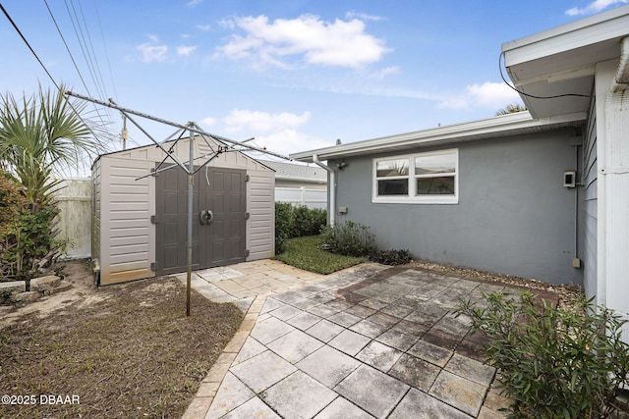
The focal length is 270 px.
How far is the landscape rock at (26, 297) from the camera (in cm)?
344.8
